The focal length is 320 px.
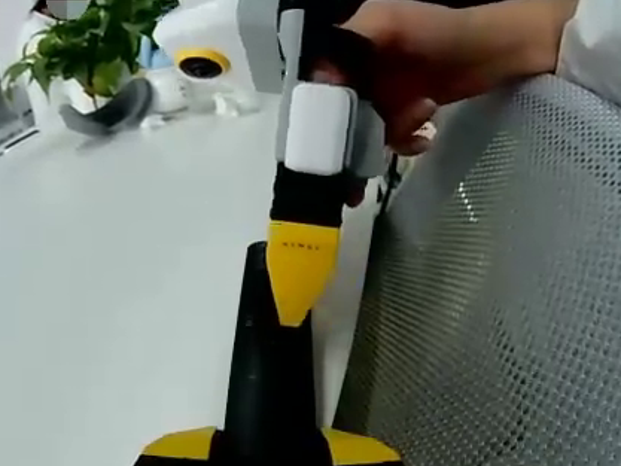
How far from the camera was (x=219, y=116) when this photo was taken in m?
0.49

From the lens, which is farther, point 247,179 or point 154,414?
point 247,179

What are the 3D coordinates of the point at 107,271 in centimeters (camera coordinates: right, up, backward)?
(-14.1, -2.4, -18.7)

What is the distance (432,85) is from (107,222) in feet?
0.87

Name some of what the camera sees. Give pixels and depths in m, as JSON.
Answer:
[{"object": "green potted plant", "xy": [87, 39], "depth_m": 0.375}, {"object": "white table", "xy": [34, 292], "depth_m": 0.163}, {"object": "long black remote control", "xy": [261, 381], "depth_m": 0.112}]

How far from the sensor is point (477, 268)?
134mm

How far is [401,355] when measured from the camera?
14.9 centimetres

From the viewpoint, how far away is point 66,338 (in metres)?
0.14

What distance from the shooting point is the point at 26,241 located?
0.698ft

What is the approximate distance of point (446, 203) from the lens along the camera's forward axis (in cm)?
17.4

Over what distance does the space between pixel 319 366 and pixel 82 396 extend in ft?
0.41

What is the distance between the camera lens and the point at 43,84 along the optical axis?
0.40m

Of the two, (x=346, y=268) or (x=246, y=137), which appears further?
(x=246, y=137)

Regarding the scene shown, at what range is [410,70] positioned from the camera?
126mm

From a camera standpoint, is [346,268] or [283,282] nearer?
[283,282]

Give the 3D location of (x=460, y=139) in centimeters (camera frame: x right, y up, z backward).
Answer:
(9.3, 6.0, -17.4)

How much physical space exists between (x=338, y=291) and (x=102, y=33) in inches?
21.31

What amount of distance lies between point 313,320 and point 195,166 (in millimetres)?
238
